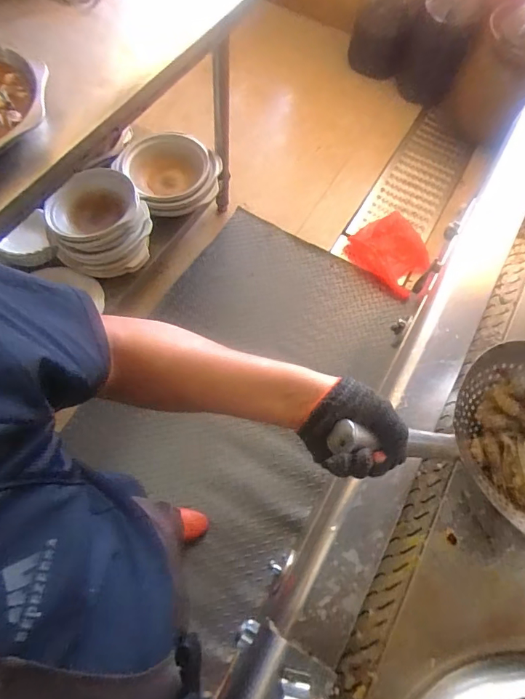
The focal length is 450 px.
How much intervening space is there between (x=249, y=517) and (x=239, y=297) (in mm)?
789

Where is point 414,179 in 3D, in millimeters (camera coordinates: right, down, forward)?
(658, -737, 1960)

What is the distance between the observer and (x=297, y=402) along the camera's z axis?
1.457 ft

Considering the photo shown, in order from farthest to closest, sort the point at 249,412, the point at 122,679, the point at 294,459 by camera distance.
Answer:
the point at 294,459, the point at 249,412, the point at 122,679

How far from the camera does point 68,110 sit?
86.8cm

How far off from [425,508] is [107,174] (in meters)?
1.221

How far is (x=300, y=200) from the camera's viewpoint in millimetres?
1850

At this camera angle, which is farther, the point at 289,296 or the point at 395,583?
the point at 289,296

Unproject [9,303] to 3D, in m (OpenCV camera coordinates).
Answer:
(-0.164, -0.030, 0.294)

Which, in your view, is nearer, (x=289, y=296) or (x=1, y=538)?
(x=1, y=538)

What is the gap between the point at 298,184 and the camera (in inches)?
73.98

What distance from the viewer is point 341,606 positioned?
0.527m

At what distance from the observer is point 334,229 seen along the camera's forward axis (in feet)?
5.900

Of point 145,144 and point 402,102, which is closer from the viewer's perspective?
point 145,144

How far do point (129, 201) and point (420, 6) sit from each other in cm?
162.3

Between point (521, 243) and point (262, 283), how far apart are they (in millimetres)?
990

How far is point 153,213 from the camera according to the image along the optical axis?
1.452 metres

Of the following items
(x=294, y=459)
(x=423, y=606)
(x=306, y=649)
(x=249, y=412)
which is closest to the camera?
(x=249, y=412)

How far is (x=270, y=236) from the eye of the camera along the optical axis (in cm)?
175.7

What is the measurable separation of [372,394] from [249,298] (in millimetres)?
1295

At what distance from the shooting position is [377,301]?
1.676m

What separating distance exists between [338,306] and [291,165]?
0.665m

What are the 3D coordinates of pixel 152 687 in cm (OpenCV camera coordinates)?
(-7.7, 23.7, 31.8)
